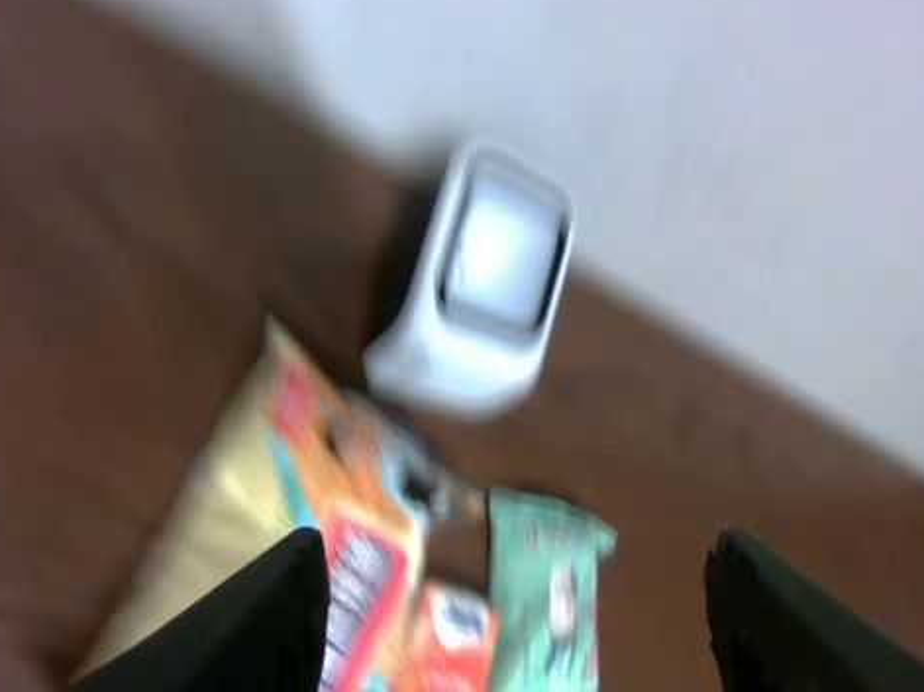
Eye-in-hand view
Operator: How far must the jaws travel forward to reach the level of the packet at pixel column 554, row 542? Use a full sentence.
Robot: Only counting the approach direction, the packet at pixel column 554, row 542 is forward of the fingertip plane by 0.210 m.
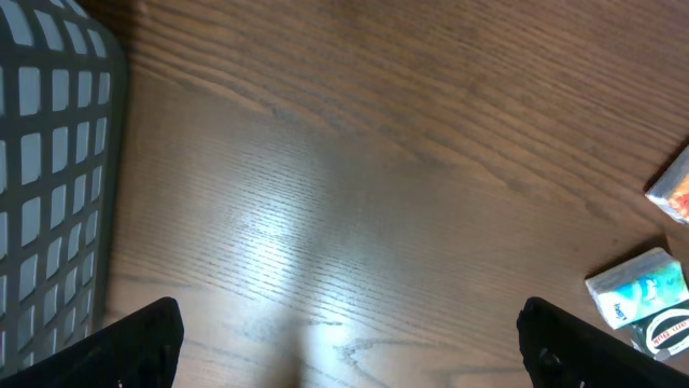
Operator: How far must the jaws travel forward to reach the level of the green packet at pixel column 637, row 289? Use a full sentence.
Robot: Only counting the approach direction, the green packet at pixel column 637, row 289 is forward of the fingertip plane by 0.183 m.
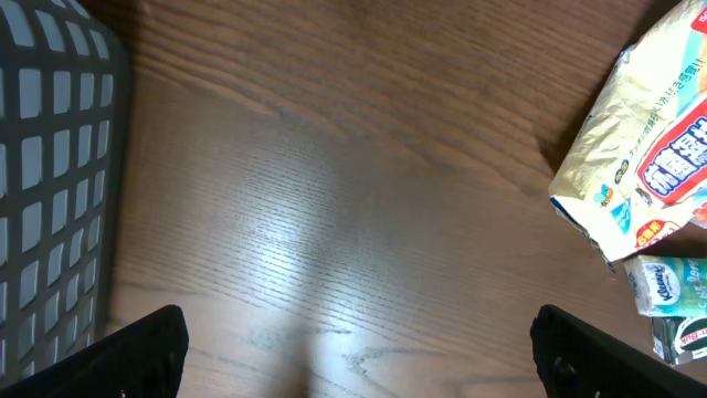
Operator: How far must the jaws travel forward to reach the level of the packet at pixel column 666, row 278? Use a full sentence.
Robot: Only counting the approach direction, the packet at pixel column 666, row 278 is forward of the fingertip plane by 0.183 m.
